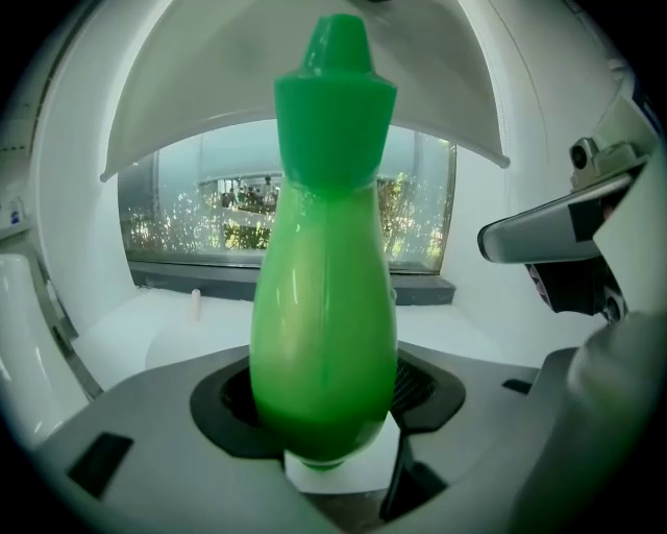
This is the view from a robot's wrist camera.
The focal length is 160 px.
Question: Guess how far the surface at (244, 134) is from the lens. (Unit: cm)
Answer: 32.4 cm

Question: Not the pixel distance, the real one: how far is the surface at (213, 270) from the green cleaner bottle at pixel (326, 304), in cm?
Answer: 43.9 cm

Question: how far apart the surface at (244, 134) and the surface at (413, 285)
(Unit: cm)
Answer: 58.4 cm

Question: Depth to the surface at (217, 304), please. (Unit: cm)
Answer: 30.6 cm

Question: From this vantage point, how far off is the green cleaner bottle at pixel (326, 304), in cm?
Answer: 5.1 cm

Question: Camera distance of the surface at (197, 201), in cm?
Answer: 40.2 cm

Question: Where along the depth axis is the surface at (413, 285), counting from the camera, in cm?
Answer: 32.7 cm

